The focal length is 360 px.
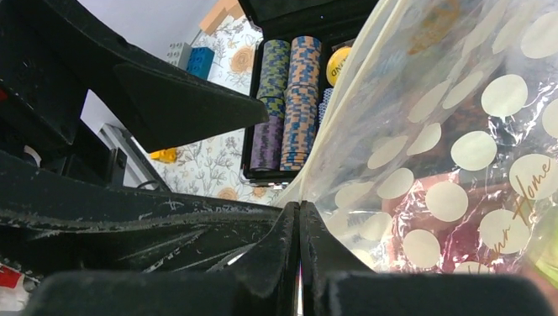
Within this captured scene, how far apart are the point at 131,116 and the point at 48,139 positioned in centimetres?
4.7

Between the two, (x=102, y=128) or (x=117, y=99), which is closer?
(x=117, y=99)

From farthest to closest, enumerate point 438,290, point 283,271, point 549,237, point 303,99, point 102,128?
1. point 102,128
2. point 303,99
3. point 549,237
4. point 283,271
5. point 438,290

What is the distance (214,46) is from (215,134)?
1.424 ft

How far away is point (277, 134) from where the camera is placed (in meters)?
0.443

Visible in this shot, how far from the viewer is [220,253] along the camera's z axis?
0.509 feet

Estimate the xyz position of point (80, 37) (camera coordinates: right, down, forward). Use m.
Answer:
(-0.087, -0.053, 0.165)

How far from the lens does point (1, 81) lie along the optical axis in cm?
13.6

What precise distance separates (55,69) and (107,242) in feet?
0.275

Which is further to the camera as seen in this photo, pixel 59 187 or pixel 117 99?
pixel 117 99

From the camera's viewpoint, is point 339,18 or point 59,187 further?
point 339,18

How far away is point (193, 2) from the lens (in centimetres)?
68.9

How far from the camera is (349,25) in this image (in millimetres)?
436

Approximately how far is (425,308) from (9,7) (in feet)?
0.608

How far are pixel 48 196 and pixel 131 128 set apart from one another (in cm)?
10.0

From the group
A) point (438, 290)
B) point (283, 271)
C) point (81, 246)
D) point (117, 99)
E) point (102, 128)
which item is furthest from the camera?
point (102, 128)

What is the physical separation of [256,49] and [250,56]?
57 millimetres

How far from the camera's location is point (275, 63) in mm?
467

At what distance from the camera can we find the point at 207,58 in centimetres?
59.6

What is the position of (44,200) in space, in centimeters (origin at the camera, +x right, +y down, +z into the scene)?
(-6.7, 1.2, 10.7)

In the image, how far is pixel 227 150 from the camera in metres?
0.530

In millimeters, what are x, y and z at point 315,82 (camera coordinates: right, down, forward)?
(45, -90, 439)

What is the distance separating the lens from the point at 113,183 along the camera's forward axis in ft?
0.636
